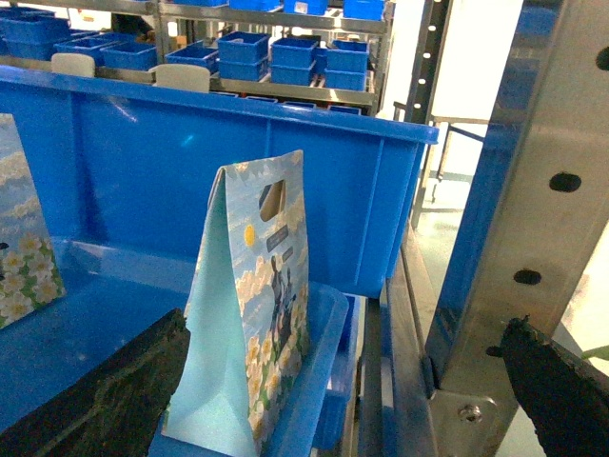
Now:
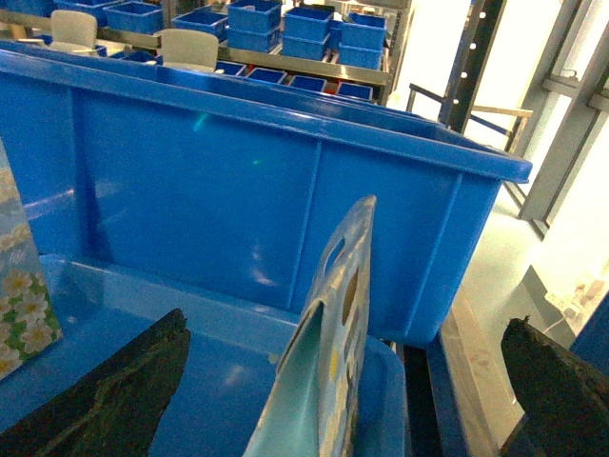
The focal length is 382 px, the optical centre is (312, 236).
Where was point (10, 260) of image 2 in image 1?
[24, 225]
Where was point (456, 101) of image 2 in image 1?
[417, 105]
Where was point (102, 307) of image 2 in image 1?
[99, 274]
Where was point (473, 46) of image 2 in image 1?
[427, 55]
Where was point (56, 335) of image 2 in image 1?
[61, 292]
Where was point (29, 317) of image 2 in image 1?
[38, 273]
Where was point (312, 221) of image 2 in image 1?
hidden
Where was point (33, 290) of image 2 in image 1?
[42, 252]
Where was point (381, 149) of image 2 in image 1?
[316, 124]
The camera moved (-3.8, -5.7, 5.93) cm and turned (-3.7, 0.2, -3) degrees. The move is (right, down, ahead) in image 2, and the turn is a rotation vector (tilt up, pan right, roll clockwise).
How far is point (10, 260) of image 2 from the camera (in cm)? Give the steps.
Match in image 1: (24, 225)
Lens distortion: small
With the camera's turn undone = (24, 225) rotated by (3.7, -0.2, 3) degrees = (22, 185)
Parallax in y = 185 - 260 = -75 px
Pixels from centre = 185 - 236 = -51 px
Depth = (focal length * move down - pixels from centre * move ahead) / parallax = (382 * (-5.7) - (-51) * 5.93) / (-75) = (-2177.4 - (-302.43)) / (-75) = -1874.97 / (-75) = 25.0 cm
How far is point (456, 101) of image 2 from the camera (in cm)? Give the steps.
Match in image 1: (417, 105)
Lens distortion: small
With the camera's turn undone = (417, 105) rotated by (3.7, -0.2, 3) degrees = (426, 83)
Parallax in x = 426 - 456 = -30 px
Pixels from centre = 426 - 312 = 114 px
Depth = (focal length * move right - pixels from centre * move ahead) / parallax = (382 * (-3.8) - 114 * 5.93) / (-30) = (-1451.6 - 676.02) / (-30) = -2127.62 / (-30) = 70.9 cm
